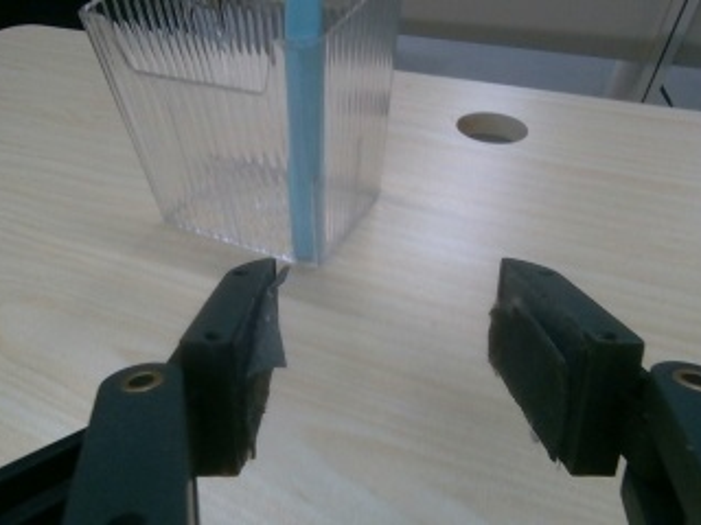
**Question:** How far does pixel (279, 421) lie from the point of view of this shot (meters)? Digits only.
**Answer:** 0.170

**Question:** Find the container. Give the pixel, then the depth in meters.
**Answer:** (220, 121), 0.188 m

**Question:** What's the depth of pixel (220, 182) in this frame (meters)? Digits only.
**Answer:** 0.212

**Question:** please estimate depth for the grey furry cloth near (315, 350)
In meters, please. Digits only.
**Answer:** No grey furry cloth in this image

